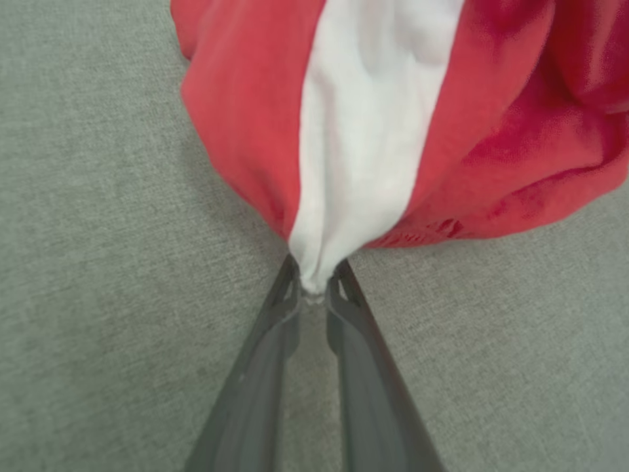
what's the real distance pixel <110, 276> to pixel <25, 240>
(Unit: m) Roughly is fine. Tell me briefly.
Answer:
Somewhere around 0.03 meters.
Checking: how far is pixel <390, 103> from my camera right now, in m? Roughly is fine. Tell me briefly.
Answer:
About 0.07 meters from the camera.
Along the viewing direction, how far away is pixel <491, 347>, in m? Roughly is fine. Tell me briefly.
Answer:
It's 0.12 meters away.
Tell me the distance from the camera to pixel <25, 240>. (Unit: m) Roughly is fine. Tell me briefly.
Answer:
Pixel <25, 240> sits about 0.09 meters away.
